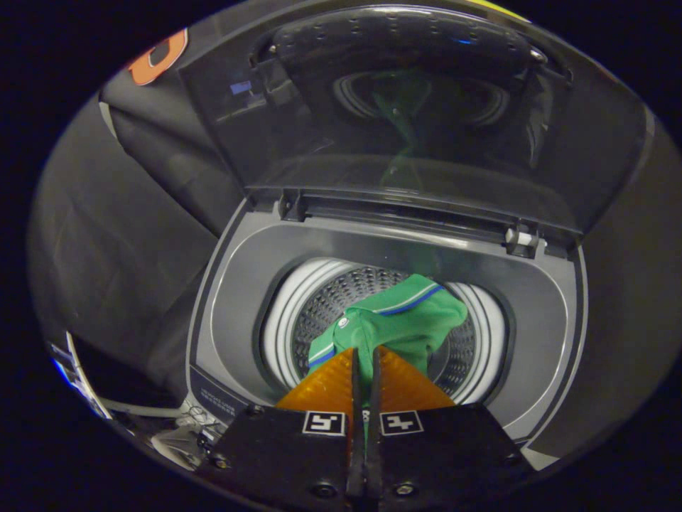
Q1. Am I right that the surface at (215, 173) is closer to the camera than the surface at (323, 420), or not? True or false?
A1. false

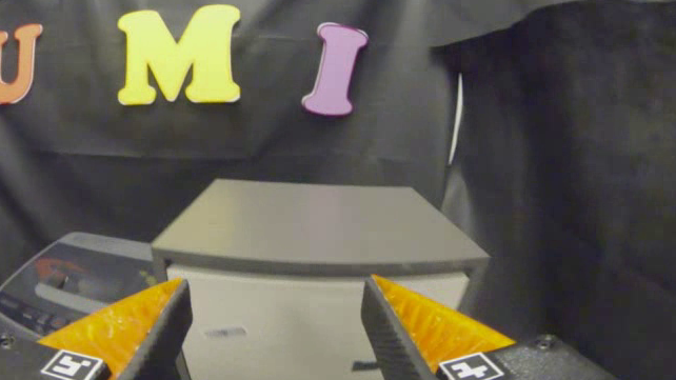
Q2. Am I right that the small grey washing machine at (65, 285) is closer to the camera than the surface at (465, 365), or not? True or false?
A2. false

